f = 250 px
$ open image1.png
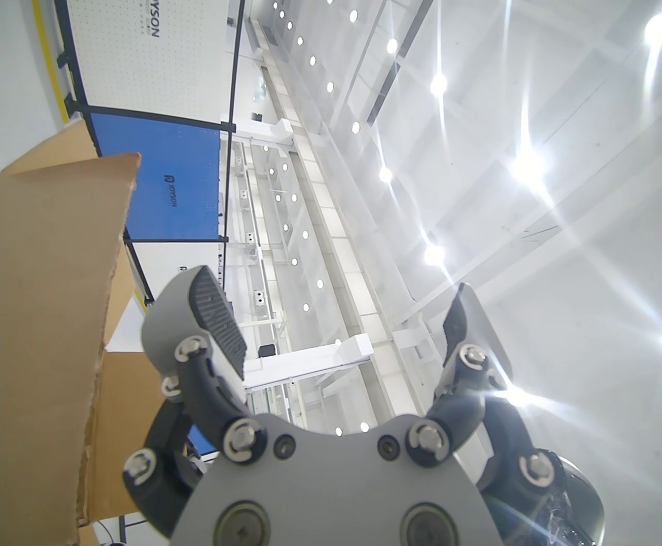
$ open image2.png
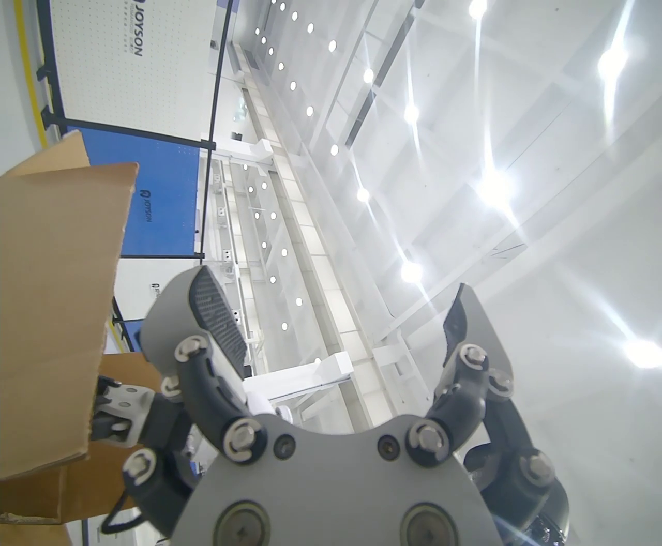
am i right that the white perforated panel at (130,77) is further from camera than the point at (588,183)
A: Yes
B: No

B

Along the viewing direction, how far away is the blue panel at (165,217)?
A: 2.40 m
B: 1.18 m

A

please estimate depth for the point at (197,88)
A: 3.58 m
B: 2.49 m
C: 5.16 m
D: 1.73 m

D

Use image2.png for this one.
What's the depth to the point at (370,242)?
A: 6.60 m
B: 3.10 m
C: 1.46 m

A

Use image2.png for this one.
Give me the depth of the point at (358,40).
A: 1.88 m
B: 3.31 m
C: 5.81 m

C

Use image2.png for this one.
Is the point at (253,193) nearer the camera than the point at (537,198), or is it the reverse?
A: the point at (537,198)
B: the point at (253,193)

A

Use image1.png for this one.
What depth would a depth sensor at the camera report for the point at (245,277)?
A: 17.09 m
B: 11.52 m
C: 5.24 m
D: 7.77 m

D

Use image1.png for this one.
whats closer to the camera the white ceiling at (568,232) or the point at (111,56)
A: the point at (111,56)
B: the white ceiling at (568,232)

A

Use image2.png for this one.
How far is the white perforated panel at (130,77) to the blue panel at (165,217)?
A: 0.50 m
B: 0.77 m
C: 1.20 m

C

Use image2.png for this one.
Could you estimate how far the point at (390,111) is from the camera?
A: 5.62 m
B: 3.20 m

A

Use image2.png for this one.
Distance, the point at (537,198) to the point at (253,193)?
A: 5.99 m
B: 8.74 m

B

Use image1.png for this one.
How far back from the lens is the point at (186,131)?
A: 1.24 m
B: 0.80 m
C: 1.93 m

C

